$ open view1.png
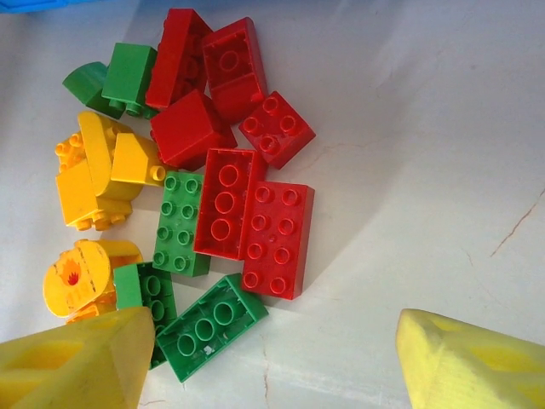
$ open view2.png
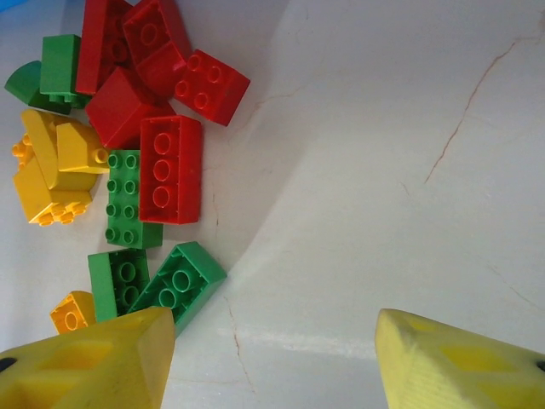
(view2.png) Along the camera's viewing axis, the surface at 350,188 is eighteen centimetres out.
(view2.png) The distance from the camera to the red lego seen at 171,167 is twenty centimetres.
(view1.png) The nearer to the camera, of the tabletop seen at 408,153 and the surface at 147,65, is the tabletop seen at 408,153.
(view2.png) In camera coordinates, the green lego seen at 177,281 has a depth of twenty centimetres.
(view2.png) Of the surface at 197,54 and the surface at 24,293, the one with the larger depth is the surface at 24,293.
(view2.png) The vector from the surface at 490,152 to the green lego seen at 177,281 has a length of eighteen centimetres.
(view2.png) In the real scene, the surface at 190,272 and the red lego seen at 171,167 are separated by six centimetres, point to point.
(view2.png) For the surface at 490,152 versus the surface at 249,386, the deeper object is the surface at 249,386.
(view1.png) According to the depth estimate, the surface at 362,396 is eighteen centimetres from the camera.
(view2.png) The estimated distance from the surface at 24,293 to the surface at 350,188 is thirty centimetres.
